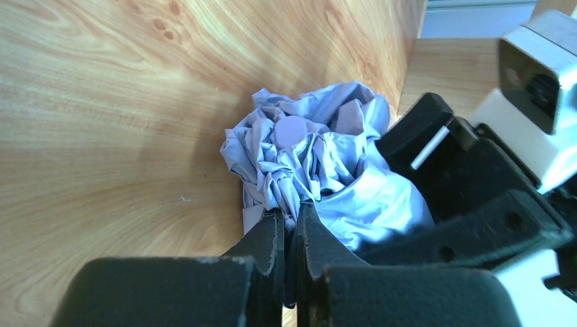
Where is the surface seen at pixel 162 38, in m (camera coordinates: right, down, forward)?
(-0.053, -0.052, 0.118)

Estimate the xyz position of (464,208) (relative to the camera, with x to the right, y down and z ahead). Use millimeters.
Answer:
(92, 23, 158)

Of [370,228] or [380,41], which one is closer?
[370,228]

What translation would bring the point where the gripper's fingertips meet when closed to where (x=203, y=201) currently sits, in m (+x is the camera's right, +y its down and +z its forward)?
(-0.046, 0.001, 0.006)

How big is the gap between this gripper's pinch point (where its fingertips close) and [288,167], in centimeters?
2.7

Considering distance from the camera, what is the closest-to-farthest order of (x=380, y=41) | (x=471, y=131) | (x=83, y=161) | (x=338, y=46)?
(x=83, y=161) → (x=471, y=131) → (x=338, y=46) → (x=380, y=41)

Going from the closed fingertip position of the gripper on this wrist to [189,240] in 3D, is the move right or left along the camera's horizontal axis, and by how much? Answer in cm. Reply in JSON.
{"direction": "left", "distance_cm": 5.3}

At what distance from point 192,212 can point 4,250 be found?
7.2 centimetres

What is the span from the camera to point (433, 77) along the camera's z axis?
2.071 ft

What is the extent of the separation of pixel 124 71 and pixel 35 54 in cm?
2.6

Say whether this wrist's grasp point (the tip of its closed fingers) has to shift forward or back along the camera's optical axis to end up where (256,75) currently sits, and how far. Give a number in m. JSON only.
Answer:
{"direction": "forward", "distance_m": 0.027}

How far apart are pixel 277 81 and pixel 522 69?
0.13m

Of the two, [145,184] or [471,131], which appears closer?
[145,184]

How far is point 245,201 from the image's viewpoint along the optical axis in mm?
174

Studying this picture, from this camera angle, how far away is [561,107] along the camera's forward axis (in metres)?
0.12

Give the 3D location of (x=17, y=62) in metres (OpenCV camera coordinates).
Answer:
(-0.077, -0.029, 0.081)

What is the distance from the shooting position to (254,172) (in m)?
0.14

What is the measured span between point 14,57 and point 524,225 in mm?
185

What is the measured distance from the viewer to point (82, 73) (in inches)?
3.74

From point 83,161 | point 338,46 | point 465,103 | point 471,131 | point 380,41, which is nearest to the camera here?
point 83,161

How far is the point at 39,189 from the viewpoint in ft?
0.30

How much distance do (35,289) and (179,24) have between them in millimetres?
109

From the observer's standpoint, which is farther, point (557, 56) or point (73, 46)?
point (557, 56)

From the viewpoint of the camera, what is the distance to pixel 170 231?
0.457 feet

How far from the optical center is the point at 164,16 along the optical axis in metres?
0.12

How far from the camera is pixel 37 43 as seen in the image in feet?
0.28

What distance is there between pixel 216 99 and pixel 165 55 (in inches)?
1.38
